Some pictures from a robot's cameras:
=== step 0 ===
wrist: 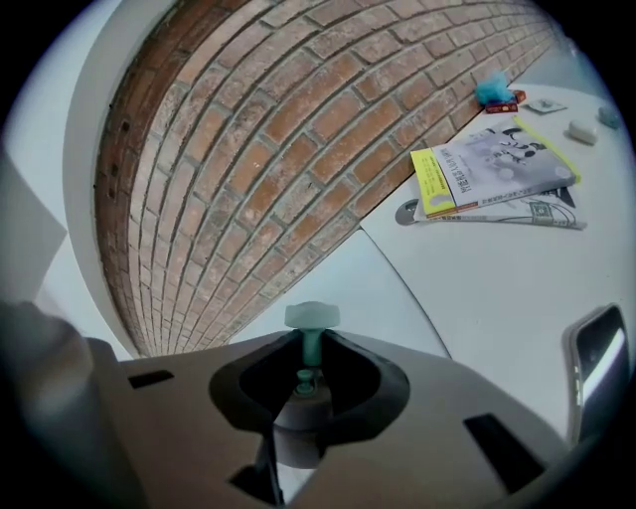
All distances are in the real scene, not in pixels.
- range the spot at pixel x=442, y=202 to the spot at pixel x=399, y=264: 12 cm
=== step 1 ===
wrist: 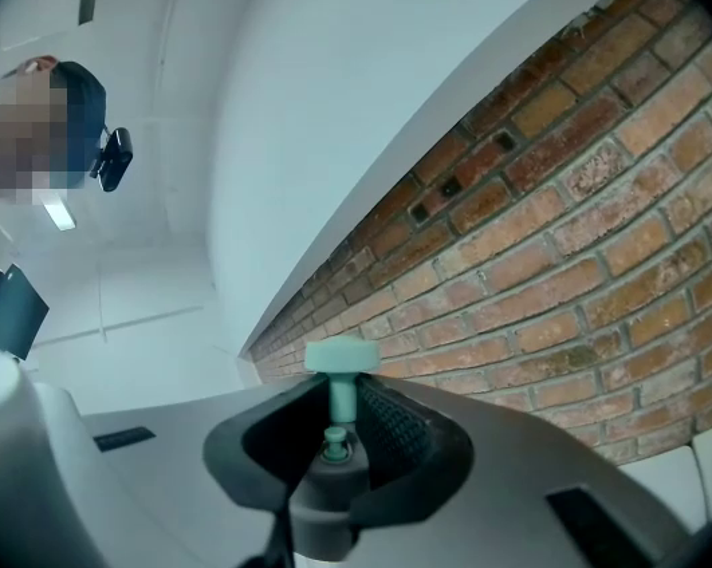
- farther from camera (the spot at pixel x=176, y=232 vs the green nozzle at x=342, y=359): the spot at pixel x=176, y=232
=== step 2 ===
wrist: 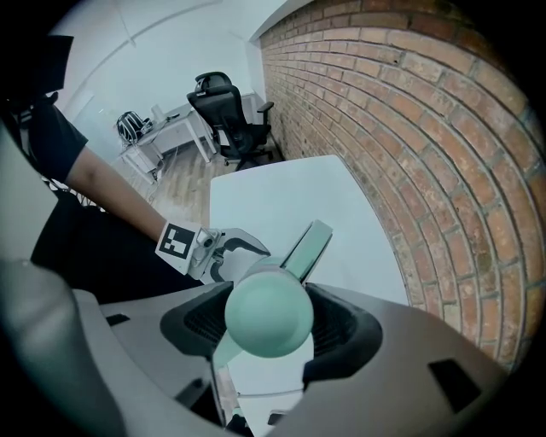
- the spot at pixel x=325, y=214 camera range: 42 cm
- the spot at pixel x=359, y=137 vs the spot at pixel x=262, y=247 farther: the spot at pixel x=359, y=137
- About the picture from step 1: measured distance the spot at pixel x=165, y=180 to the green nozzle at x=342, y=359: 247 cm
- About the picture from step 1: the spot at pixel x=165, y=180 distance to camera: 136 cm
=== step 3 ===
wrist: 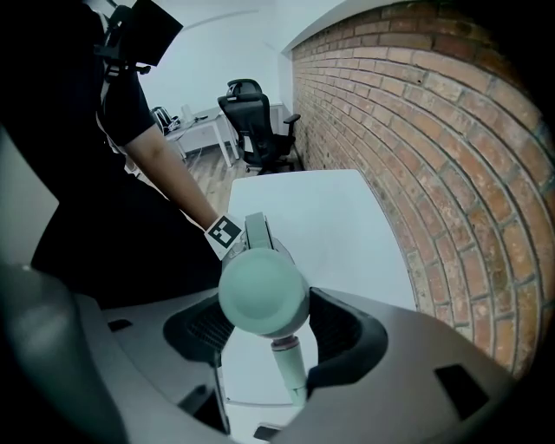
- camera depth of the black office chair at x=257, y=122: 92 cm
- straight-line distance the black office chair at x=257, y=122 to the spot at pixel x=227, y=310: 123 cm
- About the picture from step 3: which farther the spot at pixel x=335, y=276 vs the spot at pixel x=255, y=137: the spot at pixel x=255, y=137
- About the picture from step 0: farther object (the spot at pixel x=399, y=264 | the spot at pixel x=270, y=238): the spot at pixel x=270, y=238
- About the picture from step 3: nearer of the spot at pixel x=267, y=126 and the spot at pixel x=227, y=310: the spot at pixel x=227, y=310
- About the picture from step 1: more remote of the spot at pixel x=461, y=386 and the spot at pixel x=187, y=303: the spot at pixel x=187, y=303
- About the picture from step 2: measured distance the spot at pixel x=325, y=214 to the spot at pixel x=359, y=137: 33 cm
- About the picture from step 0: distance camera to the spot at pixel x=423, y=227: 22 cm
